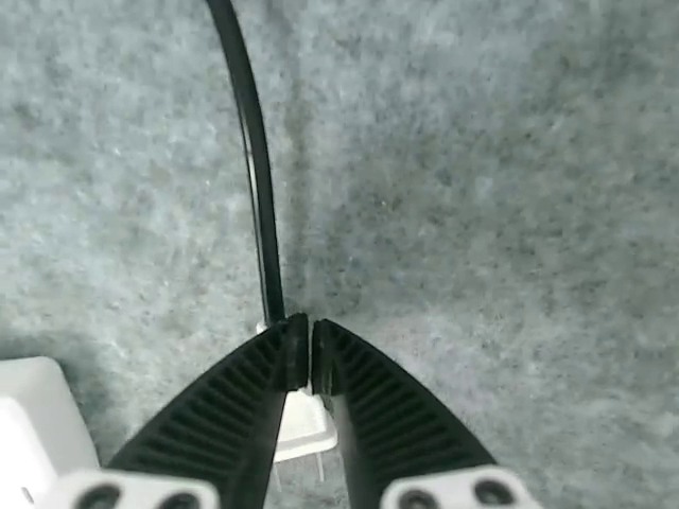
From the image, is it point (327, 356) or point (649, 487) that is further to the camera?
point (649, 487)

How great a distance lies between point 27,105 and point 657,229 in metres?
0.155

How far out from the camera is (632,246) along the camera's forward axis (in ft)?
0.404

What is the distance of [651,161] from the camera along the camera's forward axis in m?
0.115

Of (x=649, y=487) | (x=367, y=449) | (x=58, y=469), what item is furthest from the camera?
(x=649, y=487)

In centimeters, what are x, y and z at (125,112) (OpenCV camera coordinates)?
(-4.8, -3.2, 11.2)

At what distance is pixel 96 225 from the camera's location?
12.2cm

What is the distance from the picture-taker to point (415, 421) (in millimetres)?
91

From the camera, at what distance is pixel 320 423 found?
0.145 metres

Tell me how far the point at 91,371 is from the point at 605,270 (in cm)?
14.4

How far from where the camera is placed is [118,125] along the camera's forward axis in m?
0.113

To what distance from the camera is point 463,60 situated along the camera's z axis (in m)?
0.107

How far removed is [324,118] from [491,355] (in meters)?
0.080

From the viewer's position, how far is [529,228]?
121 mm

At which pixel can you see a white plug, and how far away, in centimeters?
(302, 425), 14.6 centimeters

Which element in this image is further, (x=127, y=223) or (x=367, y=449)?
(x=127, y=223)

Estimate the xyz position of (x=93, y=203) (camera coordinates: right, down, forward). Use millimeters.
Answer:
(-60, -12, 120)

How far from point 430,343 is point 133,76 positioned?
10.0 centimetres
